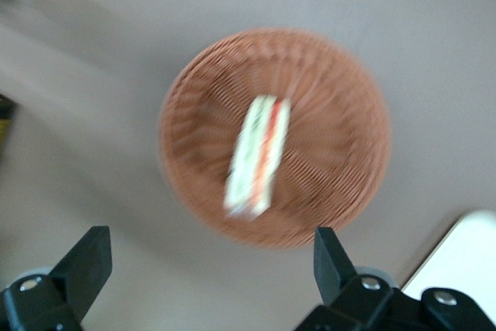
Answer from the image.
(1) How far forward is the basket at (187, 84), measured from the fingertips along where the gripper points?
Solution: 28.9 cm in the pointing direction.
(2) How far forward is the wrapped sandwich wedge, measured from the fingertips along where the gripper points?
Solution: 25.2 cm in the pointing direction.
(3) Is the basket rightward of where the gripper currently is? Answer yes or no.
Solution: No
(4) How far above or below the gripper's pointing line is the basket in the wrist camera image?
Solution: I'd say 5.1 cm up.
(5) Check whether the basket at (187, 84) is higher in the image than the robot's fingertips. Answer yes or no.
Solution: Yes.
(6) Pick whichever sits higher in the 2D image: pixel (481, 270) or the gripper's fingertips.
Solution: The gripper's fingertips are higher in the 2D image.
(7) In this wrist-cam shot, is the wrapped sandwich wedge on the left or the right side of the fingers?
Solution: Pretty sure it's right.
